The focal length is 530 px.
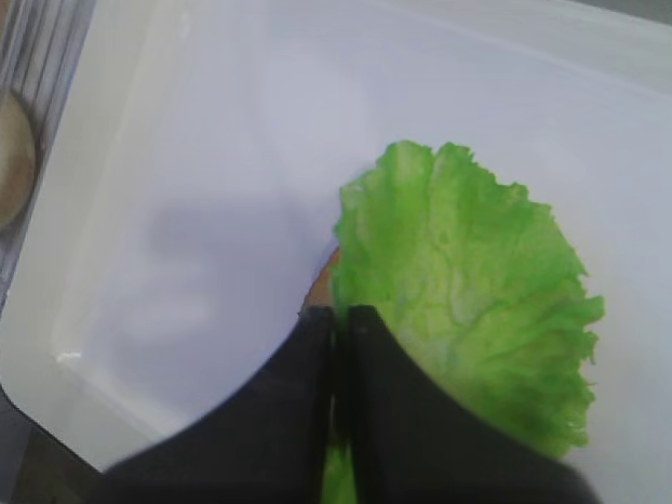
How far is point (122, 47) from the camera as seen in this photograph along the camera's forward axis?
23.8 centimetres

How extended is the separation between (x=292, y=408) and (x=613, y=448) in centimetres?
14.8

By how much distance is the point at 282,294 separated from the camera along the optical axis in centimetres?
22.3

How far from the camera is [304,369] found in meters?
0.088

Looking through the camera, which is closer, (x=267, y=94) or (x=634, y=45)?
(x=634, y=45)

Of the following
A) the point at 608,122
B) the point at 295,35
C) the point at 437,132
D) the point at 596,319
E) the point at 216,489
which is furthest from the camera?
the point at 295,35

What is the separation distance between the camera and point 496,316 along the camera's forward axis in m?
0.155

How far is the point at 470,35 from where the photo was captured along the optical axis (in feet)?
0.624

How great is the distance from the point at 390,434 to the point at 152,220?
207 mm

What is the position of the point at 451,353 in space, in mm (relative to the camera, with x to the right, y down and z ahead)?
(34, 29, 155)

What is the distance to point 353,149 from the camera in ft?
0.684

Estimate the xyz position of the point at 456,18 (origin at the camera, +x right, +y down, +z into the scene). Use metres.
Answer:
(0.044, -0.085, 0.192)

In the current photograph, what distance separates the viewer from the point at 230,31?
0.749 ft

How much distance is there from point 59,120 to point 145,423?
0.143 metres

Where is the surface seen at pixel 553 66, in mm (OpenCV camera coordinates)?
(75, -64, 180)

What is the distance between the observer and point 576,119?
0.583 ft

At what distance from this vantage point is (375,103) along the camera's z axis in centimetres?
20.5

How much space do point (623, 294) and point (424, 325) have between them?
7.2cm

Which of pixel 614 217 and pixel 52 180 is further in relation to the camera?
pixel 52 180

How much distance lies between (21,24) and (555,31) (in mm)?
252

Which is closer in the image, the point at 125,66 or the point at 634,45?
the point at 634,45

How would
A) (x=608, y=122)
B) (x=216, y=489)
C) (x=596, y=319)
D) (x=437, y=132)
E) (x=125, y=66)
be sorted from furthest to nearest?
1. (x=125, y=66)
2. (x=437, y=132)
3. (x=608, y=122)
4. (x=596, y=319)
5. (x=216, y=489)

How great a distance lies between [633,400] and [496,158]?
0.303 ft
